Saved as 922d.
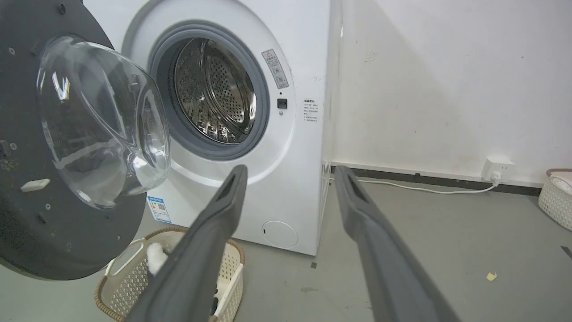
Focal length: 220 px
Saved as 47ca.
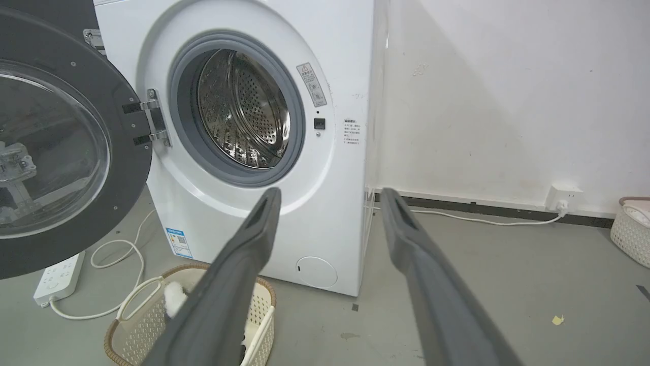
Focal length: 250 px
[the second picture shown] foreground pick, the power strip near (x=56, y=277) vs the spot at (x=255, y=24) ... the spot at (x=255, y=24)
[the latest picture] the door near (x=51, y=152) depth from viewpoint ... 42.1 cm
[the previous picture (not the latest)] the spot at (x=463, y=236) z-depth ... 74.5 cm
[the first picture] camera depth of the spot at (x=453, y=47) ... 76.9 cm
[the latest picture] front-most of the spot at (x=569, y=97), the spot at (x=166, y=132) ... the spot at (x=166, y=132)
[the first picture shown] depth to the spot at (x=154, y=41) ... 51.8 cm
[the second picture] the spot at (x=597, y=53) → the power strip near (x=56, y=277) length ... 180.1 cm
